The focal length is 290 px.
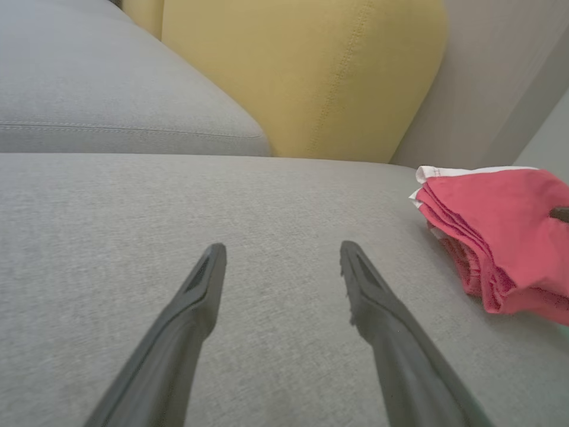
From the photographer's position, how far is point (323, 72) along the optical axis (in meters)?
0.55

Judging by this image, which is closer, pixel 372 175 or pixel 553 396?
pixel 553 396

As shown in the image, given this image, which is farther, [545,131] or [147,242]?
[545,131]

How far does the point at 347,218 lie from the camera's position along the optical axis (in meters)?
0.29

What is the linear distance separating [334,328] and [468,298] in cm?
14.6

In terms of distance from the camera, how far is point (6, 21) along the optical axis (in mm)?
642

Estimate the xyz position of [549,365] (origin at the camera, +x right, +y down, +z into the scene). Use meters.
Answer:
(0.207, 0.118, 0.213)

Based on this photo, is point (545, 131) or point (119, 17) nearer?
point (545, 131)

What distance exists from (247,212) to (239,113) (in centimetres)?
42.3

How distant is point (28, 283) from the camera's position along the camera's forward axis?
0.449 feet

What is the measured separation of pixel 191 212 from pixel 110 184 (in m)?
0.07

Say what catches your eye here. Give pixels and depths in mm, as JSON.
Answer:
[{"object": "yellow cushion", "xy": [305, 77], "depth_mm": 572}, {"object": "garment", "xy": [524, 249], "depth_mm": 236}]

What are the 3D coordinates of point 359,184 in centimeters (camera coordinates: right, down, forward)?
(10.0, -3.8, 38.9)

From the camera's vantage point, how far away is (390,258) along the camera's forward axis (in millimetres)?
250

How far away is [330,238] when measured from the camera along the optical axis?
0.25 m

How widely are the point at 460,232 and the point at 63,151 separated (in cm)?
48.2

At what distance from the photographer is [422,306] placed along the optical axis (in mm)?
213

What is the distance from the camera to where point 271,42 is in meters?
0.65
